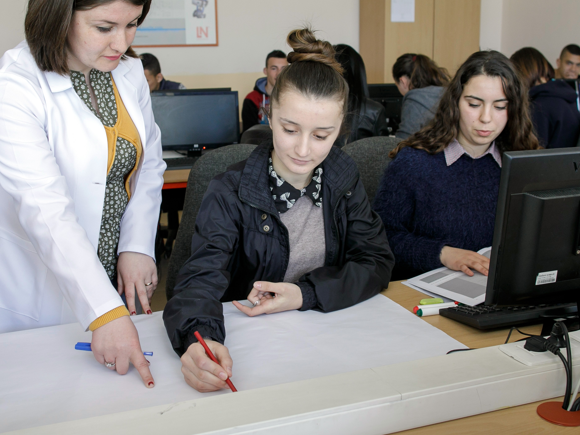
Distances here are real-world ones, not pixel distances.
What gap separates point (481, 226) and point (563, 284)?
58 centimetres

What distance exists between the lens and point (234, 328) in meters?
1.17

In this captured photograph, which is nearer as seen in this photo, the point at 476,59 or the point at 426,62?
the point at 476,59

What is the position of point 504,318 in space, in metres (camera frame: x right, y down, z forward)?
(0.40, 0.19, 1.18)

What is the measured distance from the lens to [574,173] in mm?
1087

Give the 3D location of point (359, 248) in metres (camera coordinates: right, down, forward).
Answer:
(0.15, 0.07, 1.40)

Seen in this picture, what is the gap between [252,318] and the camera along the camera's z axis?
122 centimetres

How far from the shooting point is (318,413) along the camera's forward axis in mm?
764

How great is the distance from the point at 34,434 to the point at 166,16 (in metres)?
4.77

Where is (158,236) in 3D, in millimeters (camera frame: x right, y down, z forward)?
(-802, 115, 3710)

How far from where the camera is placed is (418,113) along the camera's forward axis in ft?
10.4

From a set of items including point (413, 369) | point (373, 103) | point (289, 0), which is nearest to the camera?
point (413, 369)

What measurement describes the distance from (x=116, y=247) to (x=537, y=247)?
88 centimetres

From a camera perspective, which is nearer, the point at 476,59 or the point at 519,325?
the point at 519,325

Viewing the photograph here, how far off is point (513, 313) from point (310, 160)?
493mm

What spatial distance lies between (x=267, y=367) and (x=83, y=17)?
2.36ft

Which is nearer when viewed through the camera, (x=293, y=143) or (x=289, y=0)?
(x=293, y=143)

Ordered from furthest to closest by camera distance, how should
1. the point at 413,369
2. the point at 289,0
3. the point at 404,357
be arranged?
the point at 289,0, the point at 404,357, the point at 413,369

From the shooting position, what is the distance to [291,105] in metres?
1.33

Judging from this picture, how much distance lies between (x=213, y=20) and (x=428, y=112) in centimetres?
273

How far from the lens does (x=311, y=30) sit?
4.88ft

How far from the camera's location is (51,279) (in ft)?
4.27

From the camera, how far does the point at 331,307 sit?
1.25m
